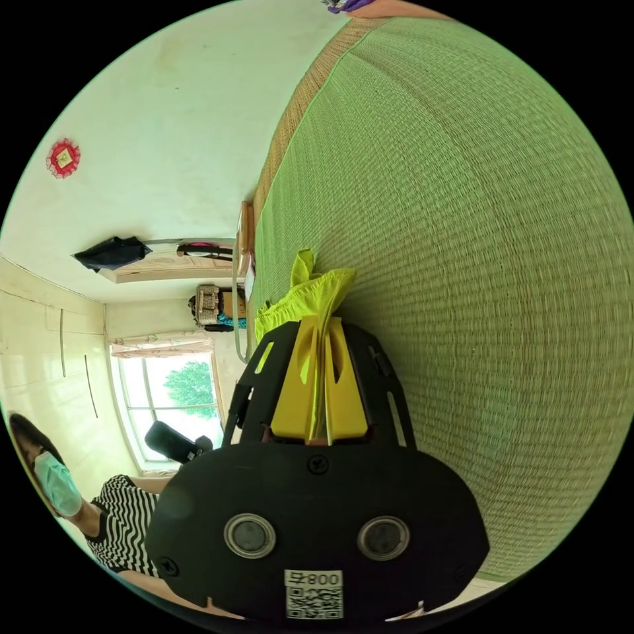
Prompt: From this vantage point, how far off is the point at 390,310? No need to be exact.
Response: 0.19 m

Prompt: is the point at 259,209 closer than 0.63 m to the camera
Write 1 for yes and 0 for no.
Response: 0

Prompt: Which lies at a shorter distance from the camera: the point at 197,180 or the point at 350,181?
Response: The point at 350,181

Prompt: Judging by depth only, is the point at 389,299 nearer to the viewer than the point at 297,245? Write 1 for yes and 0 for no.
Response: 1

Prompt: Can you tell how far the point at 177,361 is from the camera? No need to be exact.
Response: 3.24 m

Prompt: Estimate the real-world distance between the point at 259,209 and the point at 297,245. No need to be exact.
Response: 0.67 m

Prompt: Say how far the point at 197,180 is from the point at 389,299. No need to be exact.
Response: 1.28 m

